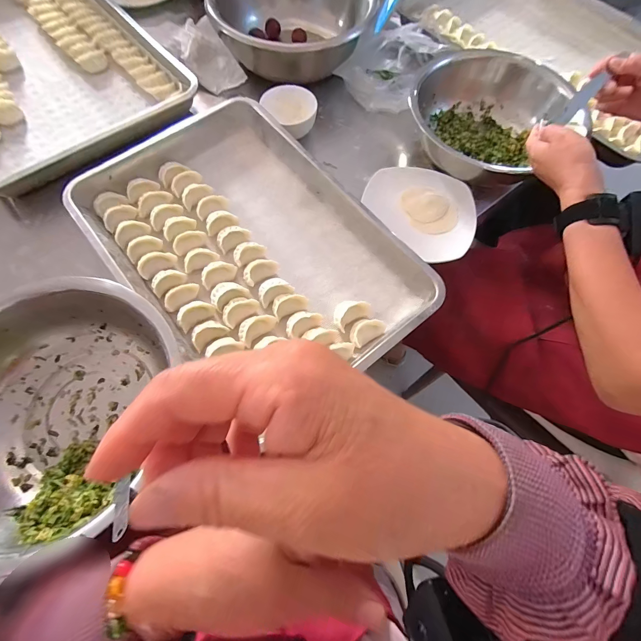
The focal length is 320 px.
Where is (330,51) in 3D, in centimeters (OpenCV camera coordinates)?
(2.0, -52.1, 62.3)

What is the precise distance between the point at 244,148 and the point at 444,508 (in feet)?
2.00

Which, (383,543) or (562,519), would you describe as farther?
(562,519)

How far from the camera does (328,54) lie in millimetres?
626

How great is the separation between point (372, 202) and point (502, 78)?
30.5cm

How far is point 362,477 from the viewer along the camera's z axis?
0.09 meters

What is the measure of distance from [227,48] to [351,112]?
11.61 inches

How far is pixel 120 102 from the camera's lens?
609mm

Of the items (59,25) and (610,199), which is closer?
(610,199)

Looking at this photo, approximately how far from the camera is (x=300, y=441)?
92mm

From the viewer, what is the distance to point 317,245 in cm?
50.9

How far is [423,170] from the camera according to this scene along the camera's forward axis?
0.55 meters

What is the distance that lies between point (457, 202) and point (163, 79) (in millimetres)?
586

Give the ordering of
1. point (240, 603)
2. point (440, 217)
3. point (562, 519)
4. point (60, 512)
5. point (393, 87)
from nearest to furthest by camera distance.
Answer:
point (562, 519) < point (240, 603) < point (60, 512) < point (440, 217) < point (393, 87)

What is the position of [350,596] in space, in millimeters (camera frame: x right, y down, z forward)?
(15, 138, 161)

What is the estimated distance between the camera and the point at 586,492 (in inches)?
4.69

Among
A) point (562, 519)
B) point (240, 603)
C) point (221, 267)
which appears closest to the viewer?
point (562, 519)

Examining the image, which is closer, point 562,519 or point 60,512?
point 562,519

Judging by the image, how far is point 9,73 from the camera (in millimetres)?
616

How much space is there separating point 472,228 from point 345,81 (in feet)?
1.32

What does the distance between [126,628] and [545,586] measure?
0.18 m

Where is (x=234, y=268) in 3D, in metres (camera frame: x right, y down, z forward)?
(-0.126, -0.077, 0.473)

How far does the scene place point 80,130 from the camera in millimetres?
580
